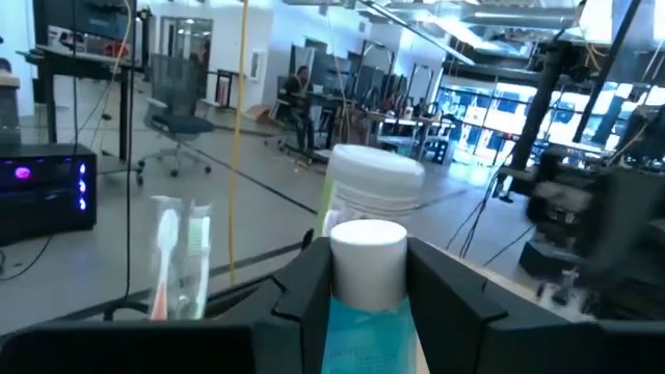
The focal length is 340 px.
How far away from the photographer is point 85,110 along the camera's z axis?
8.774 feet

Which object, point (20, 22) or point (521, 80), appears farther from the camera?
point (521, 80)

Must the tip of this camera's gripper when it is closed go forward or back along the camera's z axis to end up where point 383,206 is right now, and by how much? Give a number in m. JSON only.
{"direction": "forward", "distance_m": 0.241}

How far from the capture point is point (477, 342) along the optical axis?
61 mm

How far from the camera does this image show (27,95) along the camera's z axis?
8.032ft

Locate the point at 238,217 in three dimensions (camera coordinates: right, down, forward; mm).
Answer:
(-758, 211, 2635)

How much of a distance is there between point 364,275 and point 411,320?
0.075ft

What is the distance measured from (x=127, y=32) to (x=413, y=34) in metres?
3.895

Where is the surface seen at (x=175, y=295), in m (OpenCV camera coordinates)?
(-0.118, 0.077, 0.247)

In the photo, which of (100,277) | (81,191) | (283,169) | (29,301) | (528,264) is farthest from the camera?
(283,169)

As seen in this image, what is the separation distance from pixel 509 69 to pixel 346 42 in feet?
8.023

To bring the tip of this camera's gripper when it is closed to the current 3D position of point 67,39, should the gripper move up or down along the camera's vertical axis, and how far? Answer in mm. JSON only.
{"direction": "up", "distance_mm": 1051}

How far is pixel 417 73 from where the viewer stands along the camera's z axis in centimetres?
510.4

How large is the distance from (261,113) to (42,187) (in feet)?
12.530

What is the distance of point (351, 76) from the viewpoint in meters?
4.862

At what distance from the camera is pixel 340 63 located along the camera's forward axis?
484.8 cm

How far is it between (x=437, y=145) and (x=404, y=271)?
5401mm

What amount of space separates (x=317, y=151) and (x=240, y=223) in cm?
240.0

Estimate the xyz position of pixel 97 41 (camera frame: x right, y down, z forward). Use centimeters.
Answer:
(-169.9, -106.8, 237.5)

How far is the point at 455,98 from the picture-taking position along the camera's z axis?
16.549 ft

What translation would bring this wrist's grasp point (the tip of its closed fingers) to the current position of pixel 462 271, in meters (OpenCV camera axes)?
(0.020, 0.000, -0.031)

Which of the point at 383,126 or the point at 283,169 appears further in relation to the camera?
the point at 383,126

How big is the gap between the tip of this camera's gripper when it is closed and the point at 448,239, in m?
3.083

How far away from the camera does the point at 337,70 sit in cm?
483.3

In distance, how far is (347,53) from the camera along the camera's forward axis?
5.240m

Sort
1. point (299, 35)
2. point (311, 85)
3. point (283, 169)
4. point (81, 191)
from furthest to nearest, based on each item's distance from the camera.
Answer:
1. point (299, 35)
2. point (311, 85)
3. point (283, 169)
4. point (81, 191)

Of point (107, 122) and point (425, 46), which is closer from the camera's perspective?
point (107, 122)
